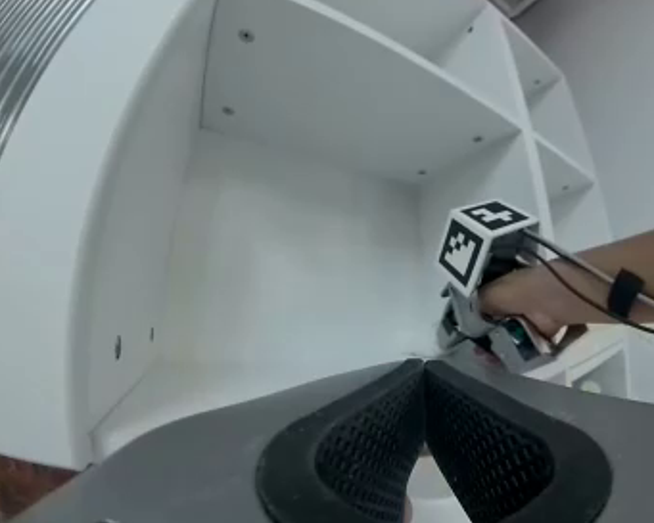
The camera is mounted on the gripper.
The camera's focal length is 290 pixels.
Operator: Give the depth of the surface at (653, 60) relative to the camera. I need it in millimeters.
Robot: about 391 millimeters
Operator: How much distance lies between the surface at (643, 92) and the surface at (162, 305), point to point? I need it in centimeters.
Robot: about 127.2 centimeters
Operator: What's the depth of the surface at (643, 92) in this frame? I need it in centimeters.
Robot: about 44.8 centimeters
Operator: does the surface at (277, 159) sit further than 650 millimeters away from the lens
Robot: no
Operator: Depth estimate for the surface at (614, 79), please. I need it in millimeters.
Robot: about 529 millimeters
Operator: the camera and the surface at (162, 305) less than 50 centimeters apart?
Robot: yes
